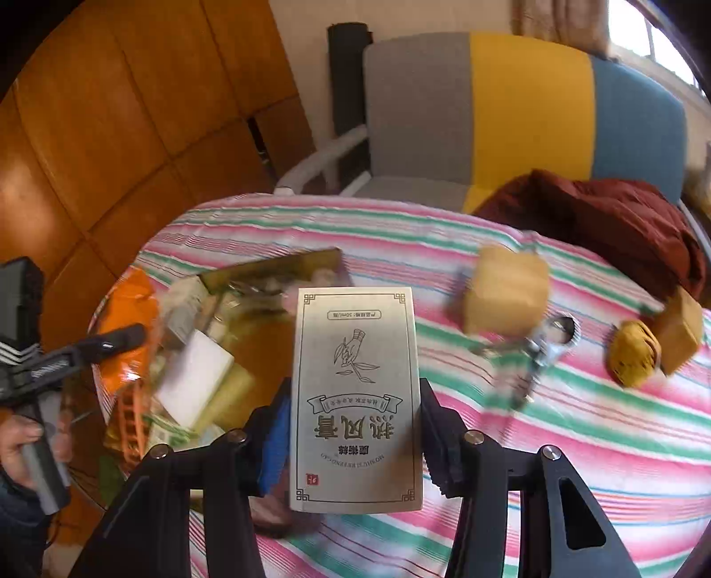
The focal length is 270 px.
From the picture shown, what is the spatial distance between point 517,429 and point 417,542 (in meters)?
0.12

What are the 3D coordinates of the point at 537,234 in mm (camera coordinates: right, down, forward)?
(263, -110, 316)

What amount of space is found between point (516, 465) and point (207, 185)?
1.13 metres

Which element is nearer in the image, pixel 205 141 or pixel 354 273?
pixel 354 273

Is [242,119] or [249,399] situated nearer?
[249,399]

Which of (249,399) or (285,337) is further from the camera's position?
(285,337)

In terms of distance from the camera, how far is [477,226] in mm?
344

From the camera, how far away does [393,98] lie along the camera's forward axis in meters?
0.69

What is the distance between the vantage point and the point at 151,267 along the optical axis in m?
0.52

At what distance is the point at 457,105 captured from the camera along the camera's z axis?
60.1 centimetres

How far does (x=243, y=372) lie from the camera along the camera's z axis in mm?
279

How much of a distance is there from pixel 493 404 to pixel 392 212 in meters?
0.31

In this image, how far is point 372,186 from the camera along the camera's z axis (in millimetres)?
873

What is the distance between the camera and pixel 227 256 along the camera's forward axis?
440mm

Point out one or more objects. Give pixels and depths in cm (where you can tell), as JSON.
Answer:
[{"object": "carton", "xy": [356, 400], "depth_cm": 10.0}, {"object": "tablecloth", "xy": [577, 435]}]

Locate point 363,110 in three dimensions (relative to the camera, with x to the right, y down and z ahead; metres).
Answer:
(0.038, -0.760, 0.829)

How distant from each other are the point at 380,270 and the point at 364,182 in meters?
0.72

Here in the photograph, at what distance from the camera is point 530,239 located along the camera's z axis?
12.39 inches
